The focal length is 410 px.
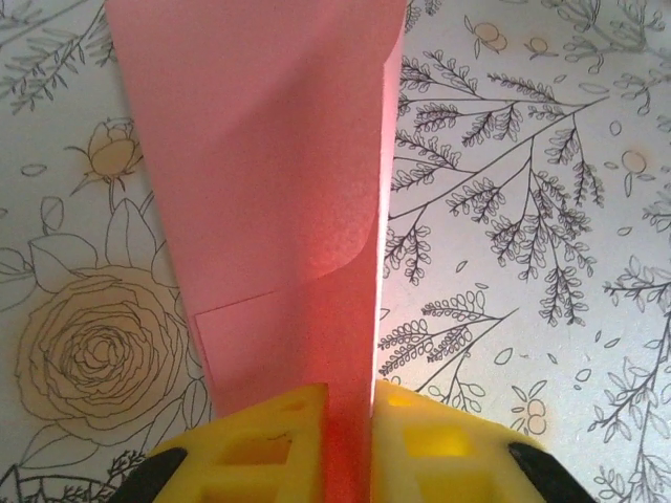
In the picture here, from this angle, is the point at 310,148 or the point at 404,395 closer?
the point at 404,395

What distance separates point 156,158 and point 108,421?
7.0cm

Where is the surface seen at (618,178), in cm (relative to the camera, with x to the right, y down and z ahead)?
(9.4, -2.5, 13.7)

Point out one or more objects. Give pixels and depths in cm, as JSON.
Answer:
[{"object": "pink paper", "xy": [263, 157], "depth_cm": 11.8}]

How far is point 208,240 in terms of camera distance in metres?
0.111

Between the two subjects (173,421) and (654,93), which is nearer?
(173,421)

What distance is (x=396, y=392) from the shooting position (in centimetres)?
8.4

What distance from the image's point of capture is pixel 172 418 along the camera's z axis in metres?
0.097

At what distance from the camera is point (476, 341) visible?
4.42 inches

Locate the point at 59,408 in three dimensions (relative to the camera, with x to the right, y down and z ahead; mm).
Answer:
(-65, 36, 94)

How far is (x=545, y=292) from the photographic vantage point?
0.120m

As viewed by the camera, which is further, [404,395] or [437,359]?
[437,359]

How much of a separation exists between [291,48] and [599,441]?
14.4 centimetres

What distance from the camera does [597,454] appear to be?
0.107 meters

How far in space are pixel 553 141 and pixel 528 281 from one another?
52mm

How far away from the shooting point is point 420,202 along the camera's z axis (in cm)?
12.4

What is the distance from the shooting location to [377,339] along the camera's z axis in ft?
0.355

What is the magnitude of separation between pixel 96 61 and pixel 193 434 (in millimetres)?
117
